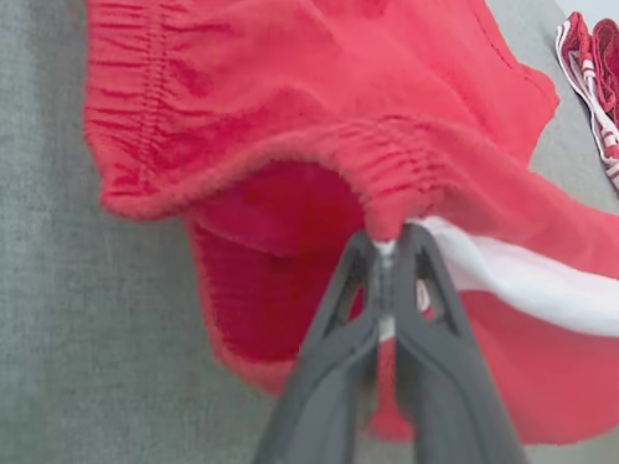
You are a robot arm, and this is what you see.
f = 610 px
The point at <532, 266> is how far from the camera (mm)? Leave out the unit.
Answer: 156
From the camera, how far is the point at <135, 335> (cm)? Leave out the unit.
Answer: 17.5
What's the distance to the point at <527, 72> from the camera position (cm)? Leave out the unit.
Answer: 39.6
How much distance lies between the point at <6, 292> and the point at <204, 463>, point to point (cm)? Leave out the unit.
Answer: 7.0
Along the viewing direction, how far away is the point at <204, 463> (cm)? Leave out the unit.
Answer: 17.5
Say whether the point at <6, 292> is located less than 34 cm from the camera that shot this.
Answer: Yes
